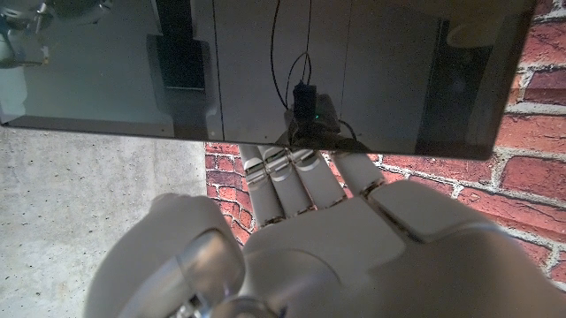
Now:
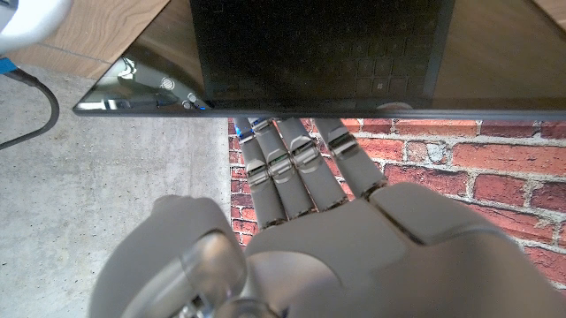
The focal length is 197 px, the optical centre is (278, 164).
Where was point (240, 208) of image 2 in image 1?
[217, 186]
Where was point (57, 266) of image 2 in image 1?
out of view
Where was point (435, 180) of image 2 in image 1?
[450, 162]
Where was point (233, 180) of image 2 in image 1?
[207, 155]
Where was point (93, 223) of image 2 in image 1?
[20, 209]
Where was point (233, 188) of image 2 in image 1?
[207, 164]
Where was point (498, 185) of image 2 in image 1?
[538, 172]
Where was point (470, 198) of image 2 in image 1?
[495, 187]
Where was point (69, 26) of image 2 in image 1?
out of view
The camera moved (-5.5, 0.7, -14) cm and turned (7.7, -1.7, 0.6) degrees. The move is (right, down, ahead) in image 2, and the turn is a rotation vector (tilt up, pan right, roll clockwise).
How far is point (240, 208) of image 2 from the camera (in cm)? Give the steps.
Same point in image 1: (217, 186)
Lens distortion: small
With the camera's turn undone = (217, 186) rotated by (-7.7, 1.7, -0.6) degrees = (222, 214)
Disparity in x = 222 - 240 = -18 px
Pixels from centre = 222 - 278 = -56 px
Depth = (focal length * move right - pixels from centre * move ahead) / disparity = (197 * (-5.5) - (-56) * (-14)) / (-18) = (-1083.5 - 784) / (-18) = -1867.5 / (-18) = 103.8 cm
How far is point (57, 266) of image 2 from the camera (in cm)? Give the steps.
Same point in image 1: out of view, so can't triangulate
Estimated depth ≈ 63.5 cm
